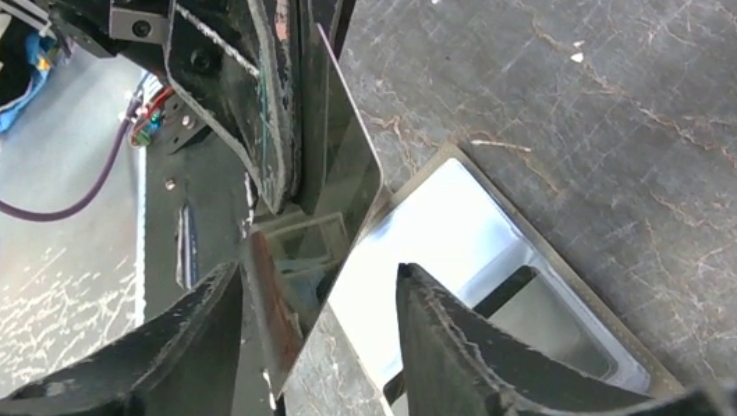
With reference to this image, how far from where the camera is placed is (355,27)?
40.5 centimetres

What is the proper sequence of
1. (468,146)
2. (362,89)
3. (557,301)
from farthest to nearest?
1. (362,89)
2. (468,146)
3. (557,301)

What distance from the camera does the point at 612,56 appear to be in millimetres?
278

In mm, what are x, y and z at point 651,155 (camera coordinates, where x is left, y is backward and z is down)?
(-113, -249, -21)

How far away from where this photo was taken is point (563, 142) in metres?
0.276

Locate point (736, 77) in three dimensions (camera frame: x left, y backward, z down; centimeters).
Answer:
(-14.1, -24.1, -5.0)

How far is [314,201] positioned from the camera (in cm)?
14.2

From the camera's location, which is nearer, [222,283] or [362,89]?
[222,283]

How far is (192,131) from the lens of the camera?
0.471 meters

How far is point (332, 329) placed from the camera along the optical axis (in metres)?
0.319

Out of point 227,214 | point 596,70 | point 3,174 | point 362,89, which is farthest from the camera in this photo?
point 3,174

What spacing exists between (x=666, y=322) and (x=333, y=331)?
158 millimetres

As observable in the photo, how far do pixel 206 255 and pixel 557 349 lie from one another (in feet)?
0.850

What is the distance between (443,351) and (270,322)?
0.068 metres

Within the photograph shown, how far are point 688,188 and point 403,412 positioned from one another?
0.147 m

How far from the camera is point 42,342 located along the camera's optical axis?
0.509 meters

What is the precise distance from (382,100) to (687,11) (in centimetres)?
16.1

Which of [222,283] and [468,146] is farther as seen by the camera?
[468,146]

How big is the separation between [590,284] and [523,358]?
171 millimetres

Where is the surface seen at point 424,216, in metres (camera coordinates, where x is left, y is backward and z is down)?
(-0.026, -0.292, 0.004)

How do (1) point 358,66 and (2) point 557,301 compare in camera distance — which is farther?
(1) point 358,66

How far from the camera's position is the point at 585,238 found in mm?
253

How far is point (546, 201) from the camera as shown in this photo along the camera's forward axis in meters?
0.270
